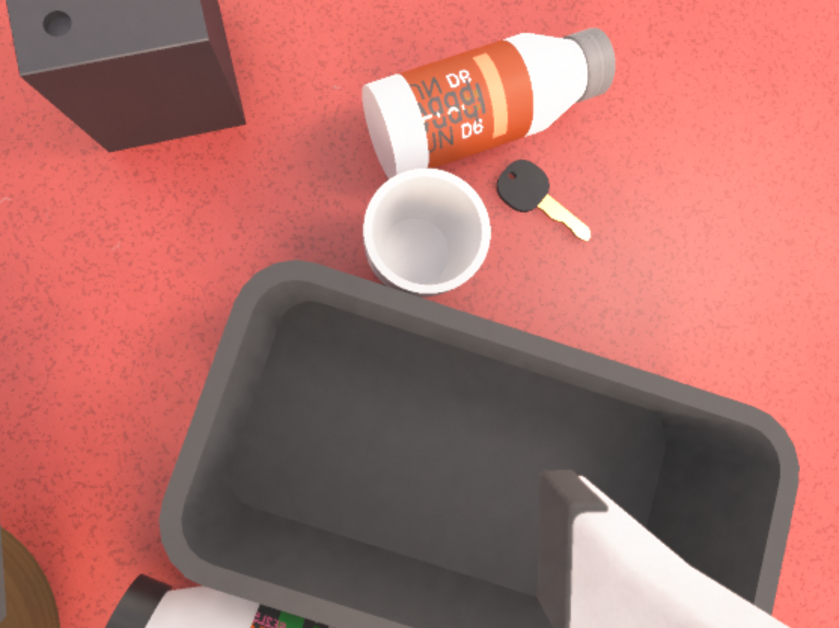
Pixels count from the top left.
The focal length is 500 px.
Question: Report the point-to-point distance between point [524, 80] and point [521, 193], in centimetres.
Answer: 5.4 cm.

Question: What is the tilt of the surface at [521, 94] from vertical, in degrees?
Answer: 60 degrees.

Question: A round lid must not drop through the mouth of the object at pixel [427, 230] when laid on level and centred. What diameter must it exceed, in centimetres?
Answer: 4.4 cm.

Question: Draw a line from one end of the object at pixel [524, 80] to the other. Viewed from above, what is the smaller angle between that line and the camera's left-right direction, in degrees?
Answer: 21 degrees.

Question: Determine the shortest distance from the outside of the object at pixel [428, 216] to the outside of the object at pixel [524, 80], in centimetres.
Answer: 0.8 cm.

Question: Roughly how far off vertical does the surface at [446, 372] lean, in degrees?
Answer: 90 degrees.

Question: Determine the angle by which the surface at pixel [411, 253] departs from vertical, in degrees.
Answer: 90 degrees.

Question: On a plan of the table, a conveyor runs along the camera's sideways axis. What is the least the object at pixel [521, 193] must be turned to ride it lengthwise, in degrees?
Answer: 39 degrees.

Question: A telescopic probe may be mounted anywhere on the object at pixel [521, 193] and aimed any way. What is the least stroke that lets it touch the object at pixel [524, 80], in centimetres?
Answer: 1.1 cm.

